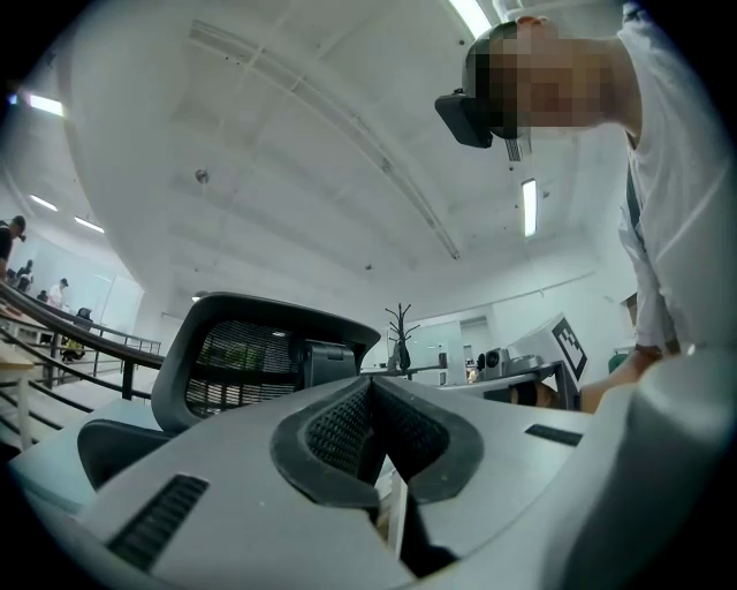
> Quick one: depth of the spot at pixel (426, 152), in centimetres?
Maybe 265.3 centimetres.
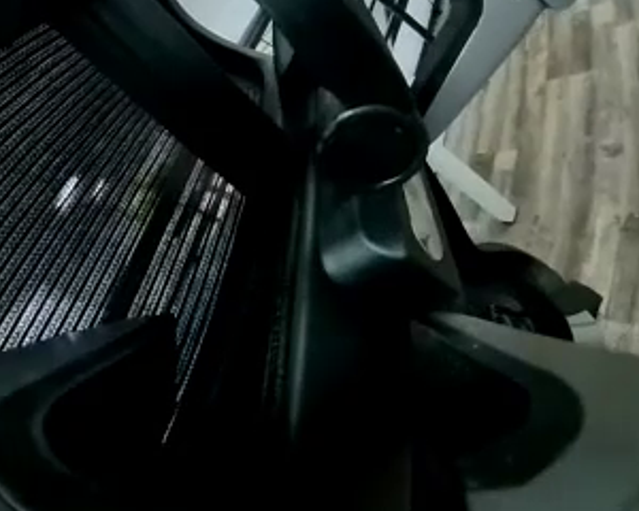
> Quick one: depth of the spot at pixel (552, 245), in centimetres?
Maybe 132.4 centimetres.
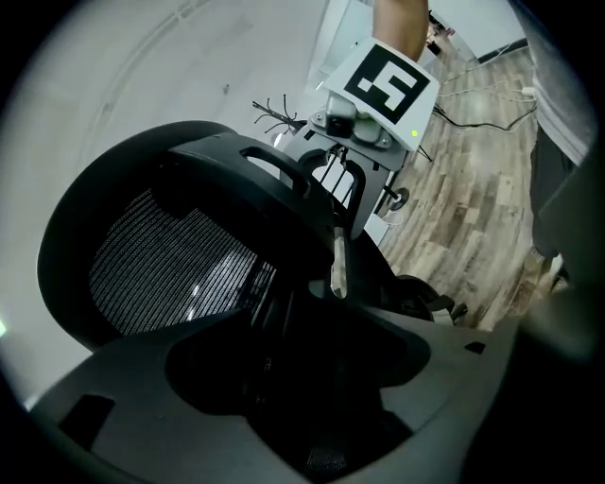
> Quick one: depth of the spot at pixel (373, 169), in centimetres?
Maybe 13.6 centimetres.
